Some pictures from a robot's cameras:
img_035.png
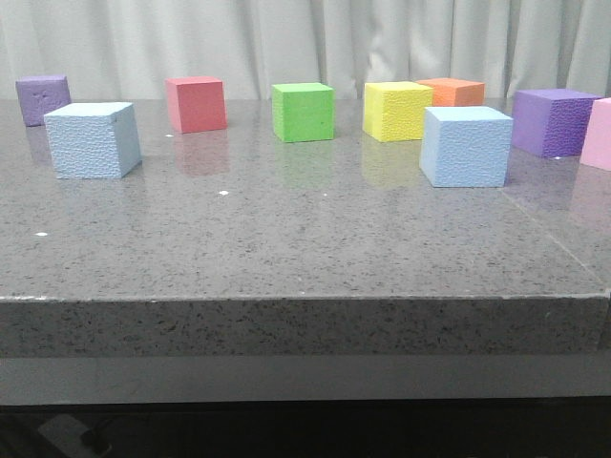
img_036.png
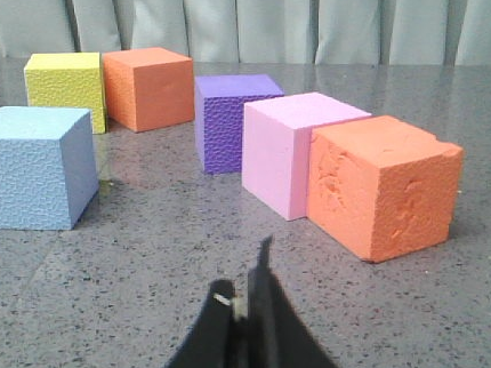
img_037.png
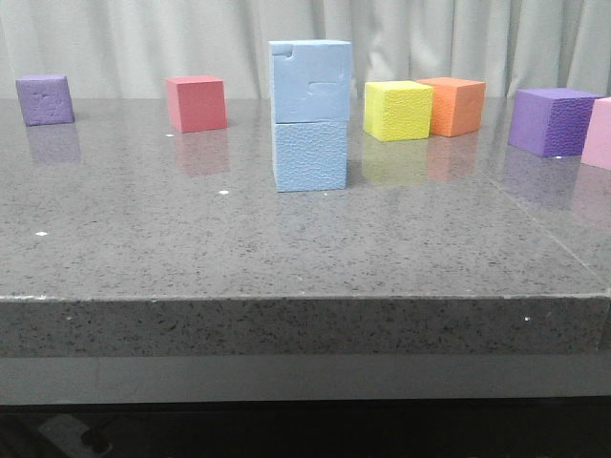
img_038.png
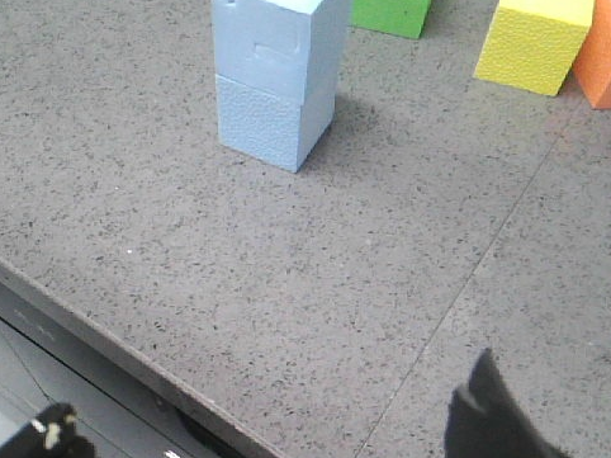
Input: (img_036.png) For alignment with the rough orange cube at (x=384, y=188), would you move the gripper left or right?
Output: right
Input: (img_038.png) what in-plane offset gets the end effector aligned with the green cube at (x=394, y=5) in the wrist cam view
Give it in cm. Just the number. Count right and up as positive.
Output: 10.3, 9.3
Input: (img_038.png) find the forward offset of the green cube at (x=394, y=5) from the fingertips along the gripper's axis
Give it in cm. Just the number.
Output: 42.5
